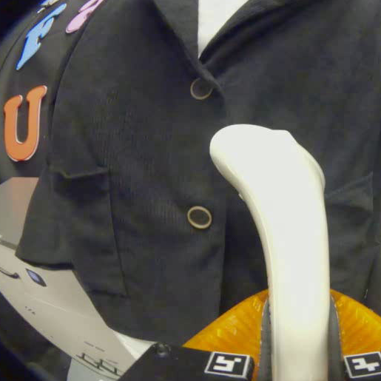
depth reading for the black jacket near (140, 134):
0.21 m
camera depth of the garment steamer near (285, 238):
0.11 m
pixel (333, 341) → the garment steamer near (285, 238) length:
0.06 m
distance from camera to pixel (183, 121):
0.20 m
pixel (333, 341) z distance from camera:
0.07 m
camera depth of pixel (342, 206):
0.20 m
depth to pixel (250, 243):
0.22 m
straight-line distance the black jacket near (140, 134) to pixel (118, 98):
0.05 m
